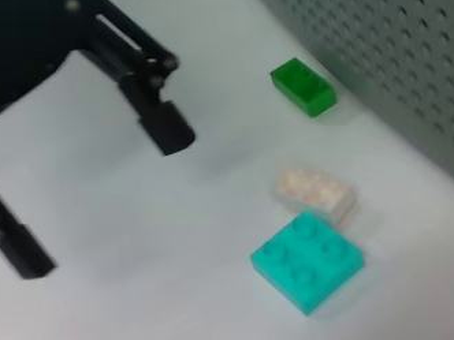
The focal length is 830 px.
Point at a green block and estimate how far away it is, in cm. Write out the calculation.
Position in the image: (309, 90)
Edge pixels: (292, 100), (316, 73)
Size in pixels = sqrt((316 - 292)**2 + (100 - 73)**2) = 36 px
Physical size ~ 1.8 cm
Distance from the camera = focal length * physical size / size in pixels = 830 * 1.8 / 36 = 41.5 cm
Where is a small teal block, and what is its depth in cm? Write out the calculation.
Position in the image: (305, 261)
Edge pixels: (276, 288), (337, 233)
Size in pixels = sqrt((337 - 276)**2 + (288 - 233)**2) = 82 px
Physical size ~ 3.2 cm
Distance from the camera = focal length * physical size / size in pixels = 830 * 3.2 / 82 = 32.4 cm
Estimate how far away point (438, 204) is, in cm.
33.0
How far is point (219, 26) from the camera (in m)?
0.46
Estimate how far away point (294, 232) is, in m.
0.33
